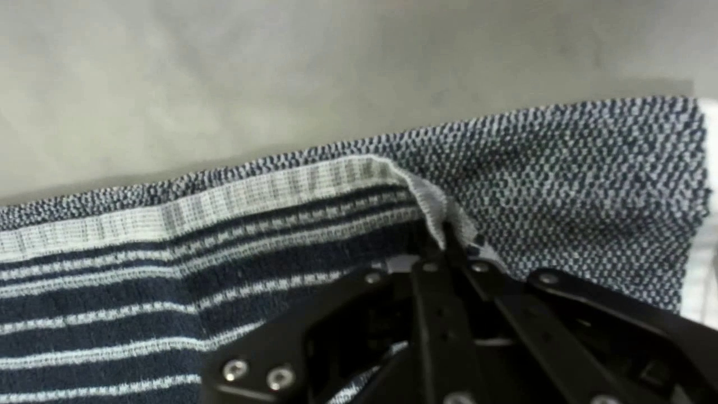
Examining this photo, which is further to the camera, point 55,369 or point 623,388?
point 55,369

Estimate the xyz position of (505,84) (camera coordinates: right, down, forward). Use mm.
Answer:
(61, -50, 169)

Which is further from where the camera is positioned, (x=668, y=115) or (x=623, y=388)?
(x=668, y=115)

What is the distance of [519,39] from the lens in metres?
0.165

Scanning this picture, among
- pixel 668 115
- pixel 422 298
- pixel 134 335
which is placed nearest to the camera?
pixel 422 298

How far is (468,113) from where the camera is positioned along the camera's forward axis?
0.568ft

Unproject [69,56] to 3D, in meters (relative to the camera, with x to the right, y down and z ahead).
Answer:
(-0.132, -0.068, 0.188)

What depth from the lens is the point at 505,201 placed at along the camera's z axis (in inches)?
6.83

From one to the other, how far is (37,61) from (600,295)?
0.804ft

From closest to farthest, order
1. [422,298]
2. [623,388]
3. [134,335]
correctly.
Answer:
[623,388]
[422,298]
[134,335]

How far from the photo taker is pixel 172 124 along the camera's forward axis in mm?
189

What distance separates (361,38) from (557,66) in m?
0.080

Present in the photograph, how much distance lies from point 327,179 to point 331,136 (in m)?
0.020

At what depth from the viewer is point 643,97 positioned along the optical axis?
0.538 ft

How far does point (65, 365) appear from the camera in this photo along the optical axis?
213mm

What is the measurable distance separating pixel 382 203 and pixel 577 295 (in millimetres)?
87

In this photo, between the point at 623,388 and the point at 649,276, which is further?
the point at 649,276

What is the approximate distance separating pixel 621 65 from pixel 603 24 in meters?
0.018

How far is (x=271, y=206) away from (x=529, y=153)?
0.369 feet

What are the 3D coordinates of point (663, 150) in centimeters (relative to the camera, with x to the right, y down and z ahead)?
(12.0, -2.2, 16.2)

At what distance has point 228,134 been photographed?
187mm

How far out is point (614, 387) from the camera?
0.237 ft

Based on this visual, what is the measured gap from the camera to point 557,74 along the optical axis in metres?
0.166
